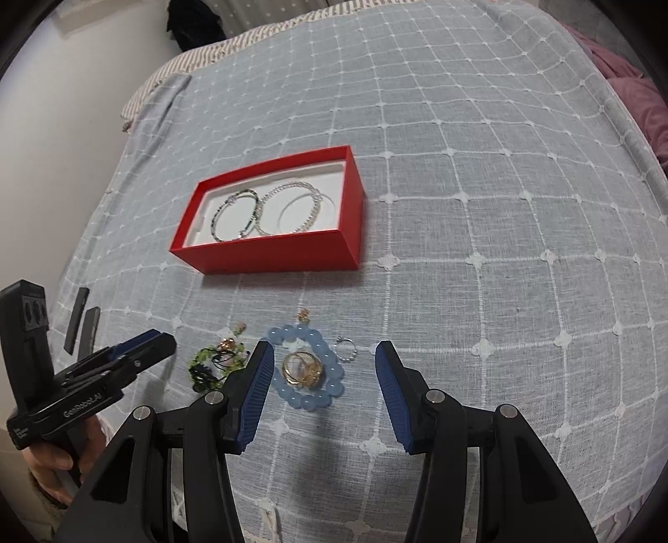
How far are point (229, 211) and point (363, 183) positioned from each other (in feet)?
0.461

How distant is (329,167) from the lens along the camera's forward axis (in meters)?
0.214

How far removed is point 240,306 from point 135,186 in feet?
2.011

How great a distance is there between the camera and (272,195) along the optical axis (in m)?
0.230

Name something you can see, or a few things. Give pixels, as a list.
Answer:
- blue bead bracelet [334,387]
- small silver ring [347,349]

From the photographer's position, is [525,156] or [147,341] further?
[525,156]

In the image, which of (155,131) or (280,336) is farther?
(155,131)

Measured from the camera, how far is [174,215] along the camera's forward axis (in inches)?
13.96

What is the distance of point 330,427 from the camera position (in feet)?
0.523

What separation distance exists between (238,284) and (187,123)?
711 millimetres

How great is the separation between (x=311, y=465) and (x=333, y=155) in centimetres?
25.1

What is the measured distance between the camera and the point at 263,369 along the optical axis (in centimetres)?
9.5

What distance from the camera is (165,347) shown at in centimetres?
16.9

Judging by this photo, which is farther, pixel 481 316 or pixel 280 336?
pixel 280 336

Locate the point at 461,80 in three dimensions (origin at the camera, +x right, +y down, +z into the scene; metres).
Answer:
(0.244, -0.363, 0.306)

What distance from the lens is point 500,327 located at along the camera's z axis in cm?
15.0

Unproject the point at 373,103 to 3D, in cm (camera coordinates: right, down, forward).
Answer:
(7.3, -27.9, 32.7)

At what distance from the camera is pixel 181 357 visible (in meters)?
0.227
